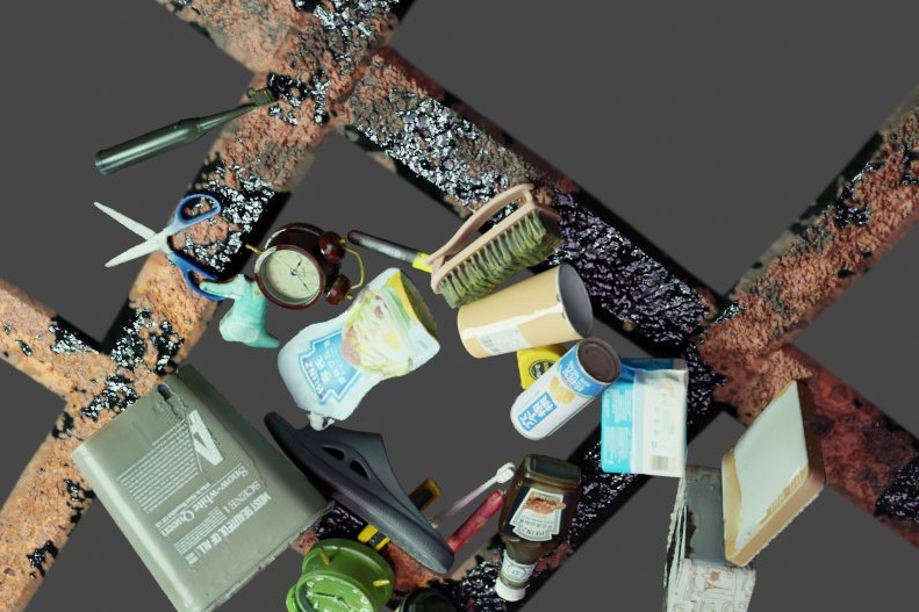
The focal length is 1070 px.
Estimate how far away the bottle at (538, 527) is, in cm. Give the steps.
Edges: (553, 457), (512, 602)
Real size parallel to the image plane ≈ 17.3 cm
Size in the image = √((553 − 512)² + (602 − 457)²) = 151 px
Distance = focal length × real size ÷ size in the image = 1070 × 17.3 ÷ 151 = 122.6 cm
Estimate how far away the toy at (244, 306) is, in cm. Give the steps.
Edges: (237, 274), (270, 348)
Real size parallel to the image plane ≈ 8.8 cm
Size in the image = √((270 − 237)² + (348 − 274)²) = 81 px
Distance = focal length × real size ÷ size in the image = 1070 × 8.8 ÷ 81 = 116.2 cm
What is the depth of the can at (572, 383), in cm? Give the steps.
Edges: (517, 432), (612, 347)
Real size parallel to the image plane ≈ 13.0 cm
Size in the image = √((612 − 517)² + (432 − 347)²) = 127 px
Distance = focal length × real size ÷ size in the image = 1070 × 13.0 ÷ 127 = 109.5 cm
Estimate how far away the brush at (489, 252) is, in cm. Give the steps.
Edges: (432, 289), (549, 207)
Real size parallel to the image plane ≈ 14.2 cm
Size in the image = √((549 − 432)² + (289 − 207)²) = 143 px
Distance = focal length × real size ÷ size in the image = 1070 × 14.2 ÷ 143 = 106.3 cm
